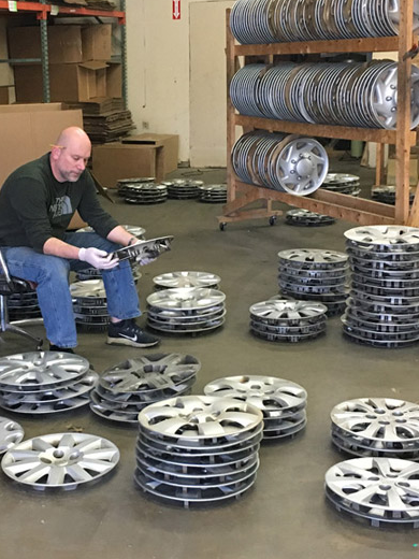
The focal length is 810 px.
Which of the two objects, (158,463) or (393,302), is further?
(393,302)

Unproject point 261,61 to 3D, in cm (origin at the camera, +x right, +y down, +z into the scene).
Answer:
(54, -226, 844)

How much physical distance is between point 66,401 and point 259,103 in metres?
4.49

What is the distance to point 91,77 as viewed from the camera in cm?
1212

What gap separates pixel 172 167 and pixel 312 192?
5275 mm

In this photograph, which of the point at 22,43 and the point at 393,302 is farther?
the point at 22,43

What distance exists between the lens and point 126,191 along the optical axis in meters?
10.2

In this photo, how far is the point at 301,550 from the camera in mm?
3005

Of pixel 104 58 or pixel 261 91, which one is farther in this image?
pixel 104 58

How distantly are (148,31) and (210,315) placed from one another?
888cm

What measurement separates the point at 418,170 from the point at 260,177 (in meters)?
2.87

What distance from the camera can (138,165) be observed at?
11152mm

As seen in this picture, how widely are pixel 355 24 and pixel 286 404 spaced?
142 inches

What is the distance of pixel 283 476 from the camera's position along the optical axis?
3578 millimetres

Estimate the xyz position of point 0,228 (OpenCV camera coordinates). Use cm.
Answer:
(-128, -31, 496)

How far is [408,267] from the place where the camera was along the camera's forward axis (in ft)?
16.6

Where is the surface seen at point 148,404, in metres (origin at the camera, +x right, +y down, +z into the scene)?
(-0.30, 0.63, 4.08)

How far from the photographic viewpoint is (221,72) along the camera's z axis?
1295 cm

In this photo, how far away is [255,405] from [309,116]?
3819 mm

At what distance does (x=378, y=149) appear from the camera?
10463 mm

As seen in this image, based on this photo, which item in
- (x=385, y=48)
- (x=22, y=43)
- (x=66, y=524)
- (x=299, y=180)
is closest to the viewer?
(x=66, y=524)

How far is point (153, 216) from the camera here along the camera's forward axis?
936cm

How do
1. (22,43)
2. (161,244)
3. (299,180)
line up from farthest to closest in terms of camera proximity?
(22,43) → (299,180) → (161,244)
